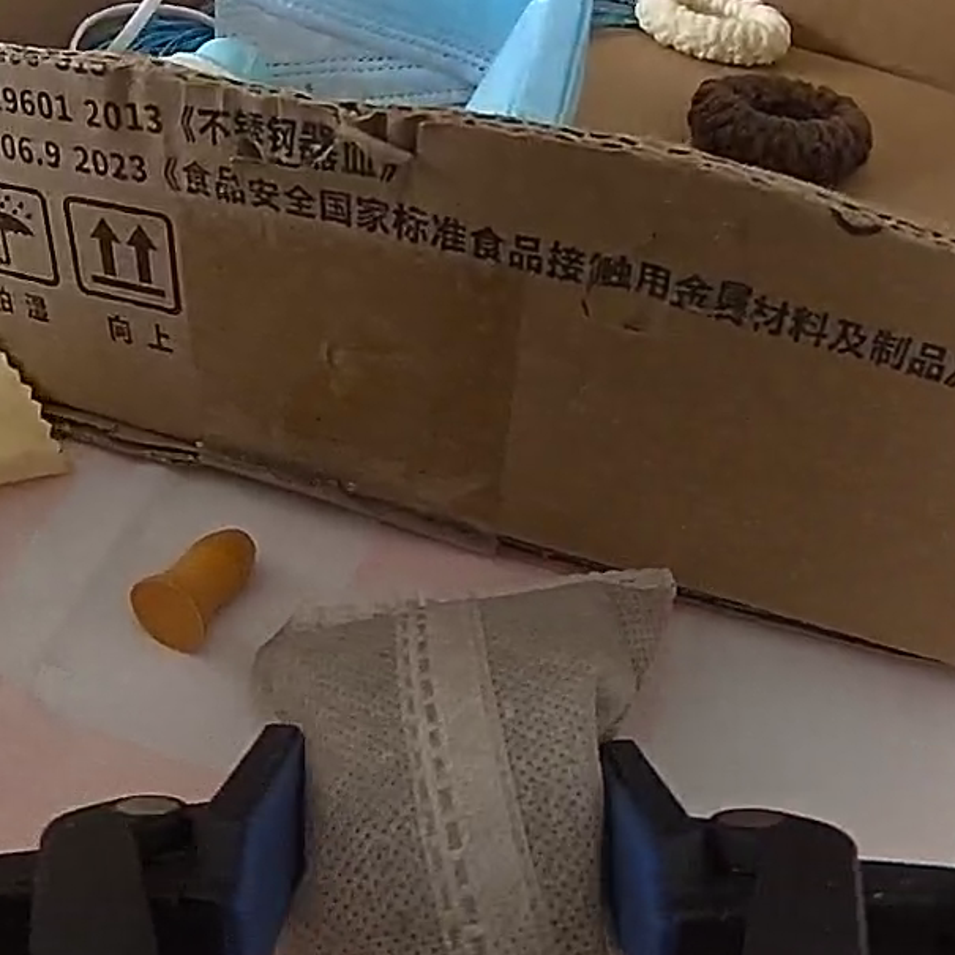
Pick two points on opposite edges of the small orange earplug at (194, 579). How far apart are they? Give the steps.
Physical span: about 2.3 cm
Opposite edges: (152, 638), (232, 528)
Apparent span = sqrt((232 - 152)^2 + (638 - 528)^2) = 136 px
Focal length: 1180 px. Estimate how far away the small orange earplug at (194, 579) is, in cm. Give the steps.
Distance from the camera = focal length * physical span / apparent span = 1180 * 2.3 / 136 = 20.0 cm
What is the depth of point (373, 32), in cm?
26.0
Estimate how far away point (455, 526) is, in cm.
20.3
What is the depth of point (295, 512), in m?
0.209
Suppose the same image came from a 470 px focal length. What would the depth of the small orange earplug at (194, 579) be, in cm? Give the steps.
Distance from the camera = focal length * physical span / apparent span = 470 * 2.3 / 136 = 7.9 cm
